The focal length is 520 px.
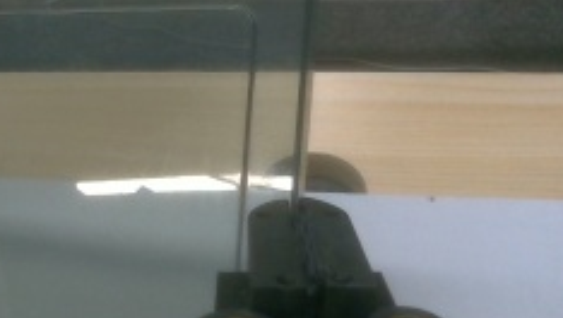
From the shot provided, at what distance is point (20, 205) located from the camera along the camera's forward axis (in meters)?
0.211

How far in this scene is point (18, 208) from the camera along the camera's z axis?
0.210 metres

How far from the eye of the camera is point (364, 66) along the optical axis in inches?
51.98

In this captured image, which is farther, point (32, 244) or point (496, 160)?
point (496, 160)

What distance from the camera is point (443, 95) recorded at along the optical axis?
278mm

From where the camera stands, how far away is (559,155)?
247mm

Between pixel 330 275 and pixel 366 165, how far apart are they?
177 mm

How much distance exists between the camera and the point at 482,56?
51.75 inches

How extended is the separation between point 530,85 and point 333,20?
121.3cm

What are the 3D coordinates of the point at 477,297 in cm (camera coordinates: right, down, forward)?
(6.7, 4.8, 18.1)

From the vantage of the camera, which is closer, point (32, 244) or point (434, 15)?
point (32, 244)

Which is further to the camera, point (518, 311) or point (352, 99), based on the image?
point (352, 99)

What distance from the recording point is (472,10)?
1.432m

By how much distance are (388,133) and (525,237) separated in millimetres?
88

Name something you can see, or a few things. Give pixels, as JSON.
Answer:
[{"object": "lid", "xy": [37, 160]}]

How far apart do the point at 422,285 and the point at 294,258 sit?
0.375ft

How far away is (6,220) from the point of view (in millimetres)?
207

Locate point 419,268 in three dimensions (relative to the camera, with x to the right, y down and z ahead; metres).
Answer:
(0.050, 0.040, 0.190)
